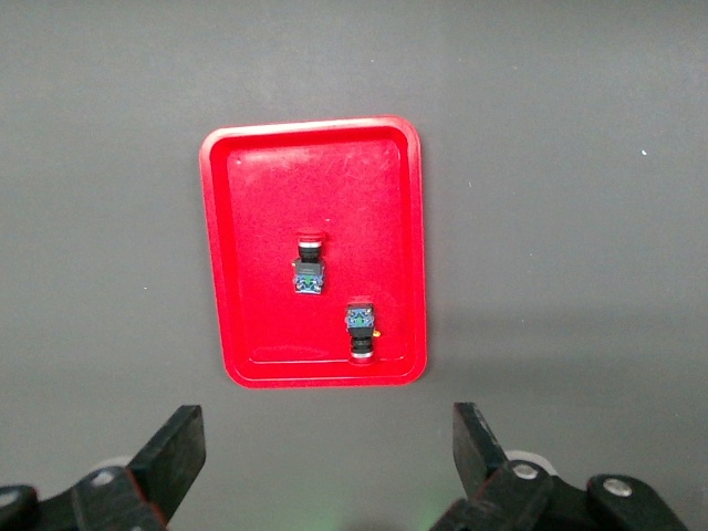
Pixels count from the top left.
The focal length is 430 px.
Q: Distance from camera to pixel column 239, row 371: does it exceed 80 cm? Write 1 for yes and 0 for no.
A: 0
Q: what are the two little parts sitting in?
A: they're both in the red tray.
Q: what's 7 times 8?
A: 56
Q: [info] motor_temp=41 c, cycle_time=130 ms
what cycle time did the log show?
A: 130 ms
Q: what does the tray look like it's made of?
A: probably plastic
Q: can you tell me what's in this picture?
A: a red tray with two small button-like parts in it sits on a grey surface, with black gripper fingers at the bottom of the view.
